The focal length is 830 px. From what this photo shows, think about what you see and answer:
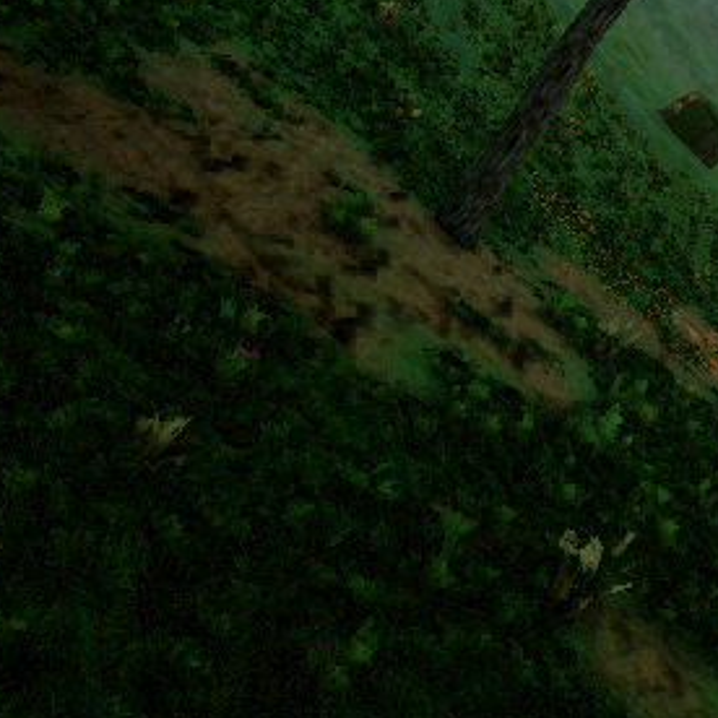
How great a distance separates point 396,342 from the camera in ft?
27.1

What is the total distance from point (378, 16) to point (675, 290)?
1156cm

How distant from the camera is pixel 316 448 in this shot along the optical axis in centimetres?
593

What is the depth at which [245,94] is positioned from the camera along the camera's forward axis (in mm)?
12915

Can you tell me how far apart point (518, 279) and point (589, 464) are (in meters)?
7.20

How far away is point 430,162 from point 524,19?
1691 centimetres

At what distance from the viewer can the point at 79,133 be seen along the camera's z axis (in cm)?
811

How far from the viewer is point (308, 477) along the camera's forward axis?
5.72 metres

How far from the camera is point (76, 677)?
12.5ft

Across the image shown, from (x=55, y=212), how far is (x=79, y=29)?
543 cm

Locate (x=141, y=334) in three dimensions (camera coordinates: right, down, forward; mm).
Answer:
(-1477, -204, 5879)

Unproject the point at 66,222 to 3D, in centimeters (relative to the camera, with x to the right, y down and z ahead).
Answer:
(-219, -107, 639)

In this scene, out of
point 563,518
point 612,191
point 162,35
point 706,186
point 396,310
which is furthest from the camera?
point 706,186

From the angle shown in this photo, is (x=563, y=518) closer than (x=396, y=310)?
Yes

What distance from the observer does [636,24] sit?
6128 centimetres

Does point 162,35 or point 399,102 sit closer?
point 162,35

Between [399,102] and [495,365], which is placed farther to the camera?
[399,102]

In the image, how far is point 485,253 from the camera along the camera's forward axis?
15.0 m

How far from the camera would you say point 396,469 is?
6.27 metres

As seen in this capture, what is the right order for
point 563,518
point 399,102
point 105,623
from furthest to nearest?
point 399,102
point 563,518
point 105,623

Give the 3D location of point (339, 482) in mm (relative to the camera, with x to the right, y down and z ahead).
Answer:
(-112, 806, 5792)

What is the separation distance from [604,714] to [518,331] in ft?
21.0

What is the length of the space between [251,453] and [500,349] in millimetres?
5103
